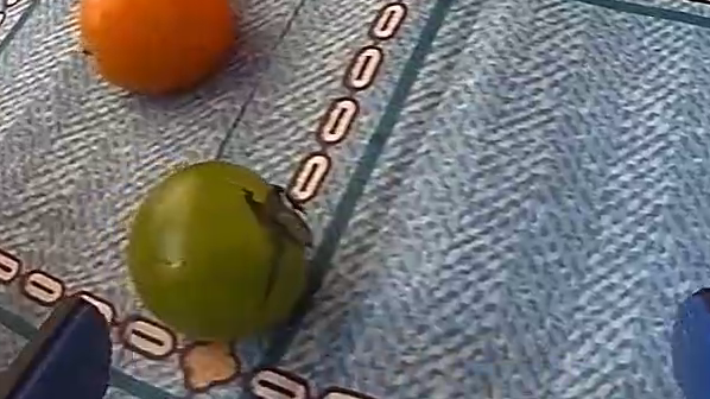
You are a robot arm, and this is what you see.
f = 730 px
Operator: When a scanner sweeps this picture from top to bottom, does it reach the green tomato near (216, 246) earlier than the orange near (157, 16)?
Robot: no
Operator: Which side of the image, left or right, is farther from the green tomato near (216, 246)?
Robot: right
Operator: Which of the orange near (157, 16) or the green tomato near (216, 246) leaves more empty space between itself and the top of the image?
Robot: the green tomato
